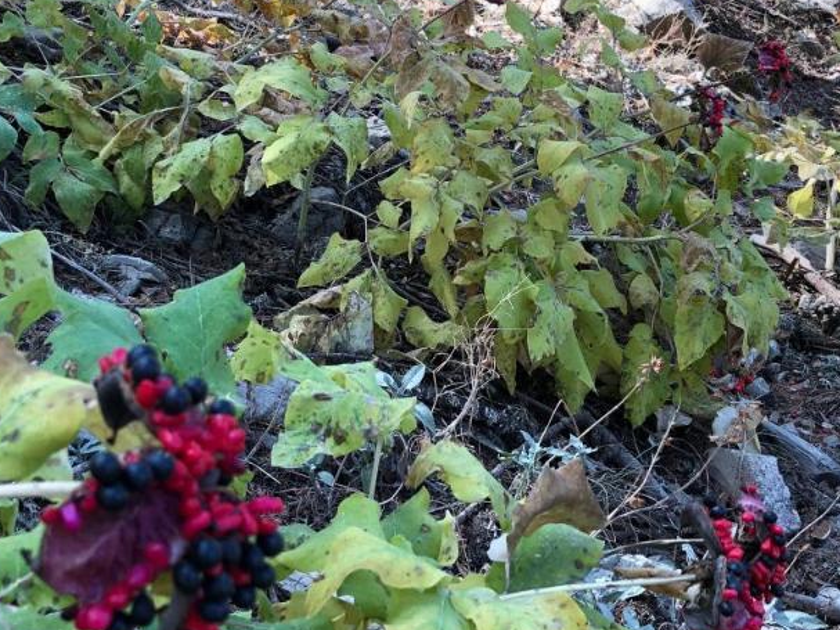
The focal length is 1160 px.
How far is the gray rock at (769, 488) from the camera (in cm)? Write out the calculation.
Endpoints: (707, 473), (800, 517)
Physical size ≈ 22.8 cm
Size in pixels = sqrt((800 - 707)^2 + (517 - 473)^2) = 103 px
Depth = focal length * physical size / size in pixels = 1160 * 22.8 / 103 = 256.8 cm
